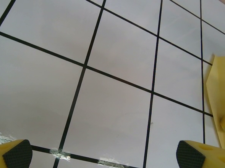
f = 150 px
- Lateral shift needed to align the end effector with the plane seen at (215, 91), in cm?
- Right 19.5 cm.
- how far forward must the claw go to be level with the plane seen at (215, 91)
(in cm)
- Roughly 16.6 cm.
